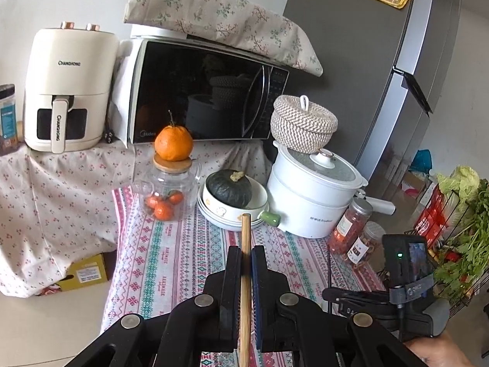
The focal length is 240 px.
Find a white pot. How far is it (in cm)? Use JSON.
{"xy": [311, 190], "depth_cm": 51.4}
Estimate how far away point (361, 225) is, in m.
0.523
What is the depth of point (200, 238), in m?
0.499
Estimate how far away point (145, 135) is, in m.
0.518
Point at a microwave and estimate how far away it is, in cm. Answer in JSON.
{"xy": [218, 90], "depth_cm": 58.5}
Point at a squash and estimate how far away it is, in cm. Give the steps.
Location: (229, 185)
Endpoints: (207, 179), (252, 193)
Size in the image = √((252 - 207)² + (193 - 179)²) = 47 px
Physical size ≈ 10.7 cm
Distance from the camera = focal length · physical size / size in the image = 240 · 10.7 / 47 = 54.6 cm
